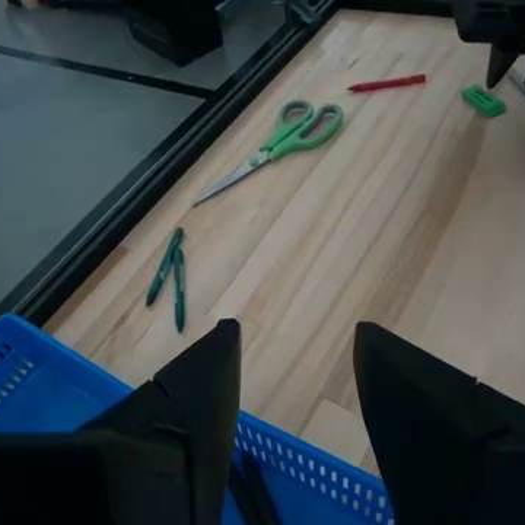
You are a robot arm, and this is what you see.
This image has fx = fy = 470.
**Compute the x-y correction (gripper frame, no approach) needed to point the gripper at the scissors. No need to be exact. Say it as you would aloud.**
Four centimetres right, then three centimetres up

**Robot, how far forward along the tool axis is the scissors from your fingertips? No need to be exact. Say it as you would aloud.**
Forty-four centimetres

